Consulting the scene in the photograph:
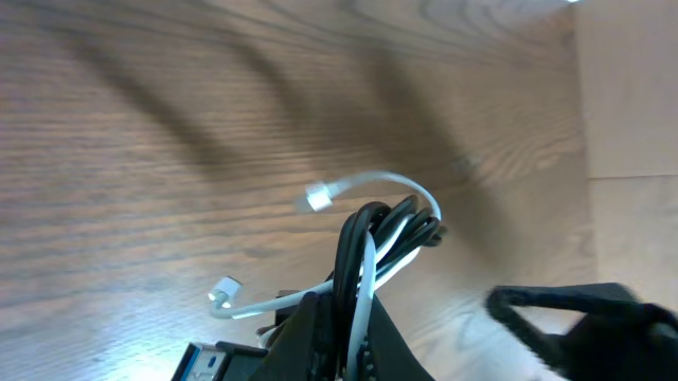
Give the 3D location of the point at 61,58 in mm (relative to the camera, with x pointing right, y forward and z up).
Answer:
(-188, 229, 89)

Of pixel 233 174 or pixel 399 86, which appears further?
pixel 399 86

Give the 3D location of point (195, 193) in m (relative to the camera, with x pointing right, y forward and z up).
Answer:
(-0.118, 0.278, -0.002)

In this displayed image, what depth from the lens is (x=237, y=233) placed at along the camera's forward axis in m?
0.299

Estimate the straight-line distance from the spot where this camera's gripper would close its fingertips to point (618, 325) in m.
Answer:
0.194

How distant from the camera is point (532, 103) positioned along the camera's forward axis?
647mm

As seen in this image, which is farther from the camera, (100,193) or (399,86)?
(399,86)

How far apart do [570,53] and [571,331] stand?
78.7 centimetres

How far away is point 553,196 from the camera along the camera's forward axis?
27.24 inches

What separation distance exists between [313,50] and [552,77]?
1.949 ft

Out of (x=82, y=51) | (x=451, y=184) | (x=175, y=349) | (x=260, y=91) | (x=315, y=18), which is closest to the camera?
(x=82, y=51)

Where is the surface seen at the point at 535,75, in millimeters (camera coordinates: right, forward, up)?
(375, 660, 223)

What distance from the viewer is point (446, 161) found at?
48.1 cm

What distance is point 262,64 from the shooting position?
12.47 inches

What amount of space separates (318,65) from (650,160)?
77.8 centimetres

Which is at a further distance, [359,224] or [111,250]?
[111,250]

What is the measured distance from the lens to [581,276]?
777mm

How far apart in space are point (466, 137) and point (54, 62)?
474mm

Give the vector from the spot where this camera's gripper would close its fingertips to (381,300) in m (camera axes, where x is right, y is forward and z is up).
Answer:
(0.048, 0.305, -0.093)

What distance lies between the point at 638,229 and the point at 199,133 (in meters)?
0.926

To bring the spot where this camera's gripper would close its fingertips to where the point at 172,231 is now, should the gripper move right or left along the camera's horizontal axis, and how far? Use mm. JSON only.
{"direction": "left", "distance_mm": 131}

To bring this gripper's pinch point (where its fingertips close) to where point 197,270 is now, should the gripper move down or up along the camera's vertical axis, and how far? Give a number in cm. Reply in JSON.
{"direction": "down", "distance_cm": 3.1}

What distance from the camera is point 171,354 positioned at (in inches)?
10.41

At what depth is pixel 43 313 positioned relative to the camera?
22.0cm

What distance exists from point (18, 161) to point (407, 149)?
36.1 cm

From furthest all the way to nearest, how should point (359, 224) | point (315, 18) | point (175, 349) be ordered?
1. point (315, 18)
2. point (175, 349)
3. point (359, 224)

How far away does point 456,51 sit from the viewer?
502 millimetres
